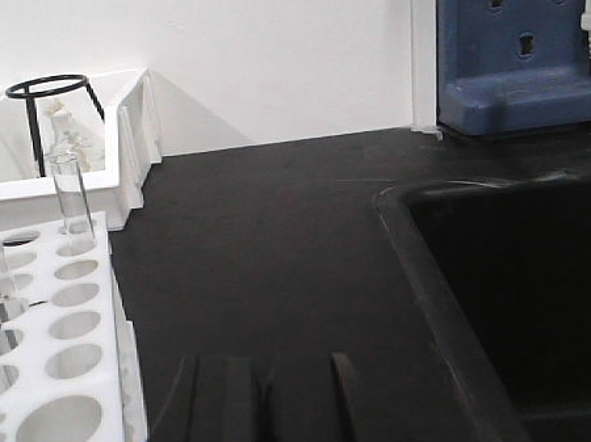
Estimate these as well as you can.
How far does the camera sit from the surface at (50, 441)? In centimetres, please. 22.8 cm
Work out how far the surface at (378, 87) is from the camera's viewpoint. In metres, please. 0.792 m
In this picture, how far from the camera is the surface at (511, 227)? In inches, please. 24.8 in
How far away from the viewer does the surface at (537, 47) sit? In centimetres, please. 75.4 cm
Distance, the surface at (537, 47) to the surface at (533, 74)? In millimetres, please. 29 mm
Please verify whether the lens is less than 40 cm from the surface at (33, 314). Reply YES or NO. YES
